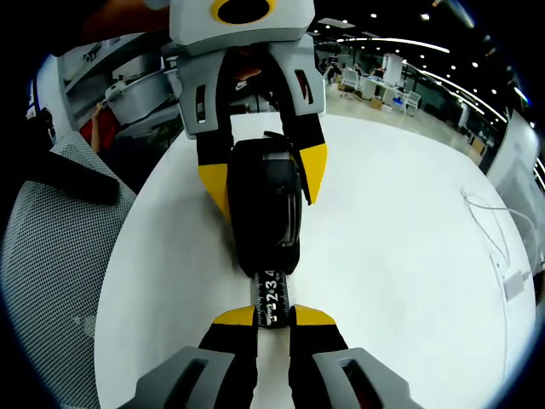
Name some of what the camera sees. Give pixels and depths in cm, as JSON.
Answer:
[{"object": "blade", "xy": [271, 300], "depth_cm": 11.7}, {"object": "case", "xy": [266, 209], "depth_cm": 10.4}]

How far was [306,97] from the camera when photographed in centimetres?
10.2

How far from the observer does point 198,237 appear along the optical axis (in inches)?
6.51

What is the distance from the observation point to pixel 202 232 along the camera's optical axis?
16.9 centimetres

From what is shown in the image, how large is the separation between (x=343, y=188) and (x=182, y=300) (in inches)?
7.95

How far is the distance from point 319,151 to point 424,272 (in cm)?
16.0

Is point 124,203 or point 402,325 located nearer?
point 402,325

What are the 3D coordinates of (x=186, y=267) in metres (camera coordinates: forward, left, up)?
(0.144, 0.079, -0.047)

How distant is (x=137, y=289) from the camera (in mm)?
125

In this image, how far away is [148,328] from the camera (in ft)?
0.342

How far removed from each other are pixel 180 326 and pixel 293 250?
110mm

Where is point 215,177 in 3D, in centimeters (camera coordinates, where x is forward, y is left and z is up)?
(11.7, 4.0, 2.6)

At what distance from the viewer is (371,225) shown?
0.547 feet

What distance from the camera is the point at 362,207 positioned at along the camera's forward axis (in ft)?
0.594

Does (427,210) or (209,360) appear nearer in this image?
(209,360)

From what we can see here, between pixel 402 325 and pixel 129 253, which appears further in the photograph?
pixel 129 253

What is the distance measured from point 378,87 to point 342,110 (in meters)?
1.610

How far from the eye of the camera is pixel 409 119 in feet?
8.814
